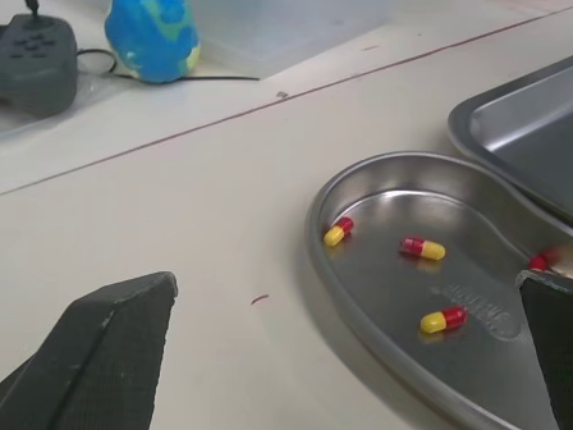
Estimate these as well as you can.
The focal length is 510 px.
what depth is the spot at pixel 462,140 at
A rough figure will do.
27 centimeters
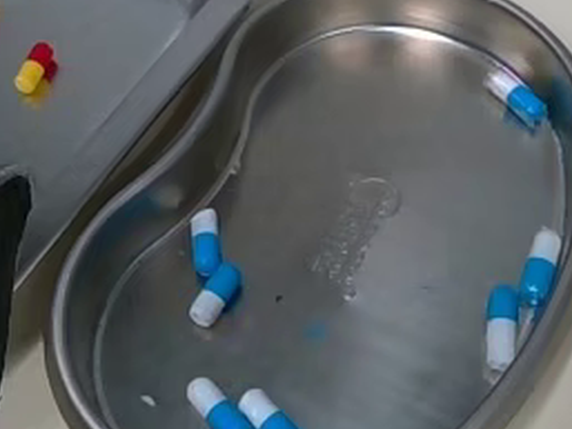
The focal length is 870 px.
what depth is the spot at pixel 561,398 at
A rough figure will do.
21 centimeters
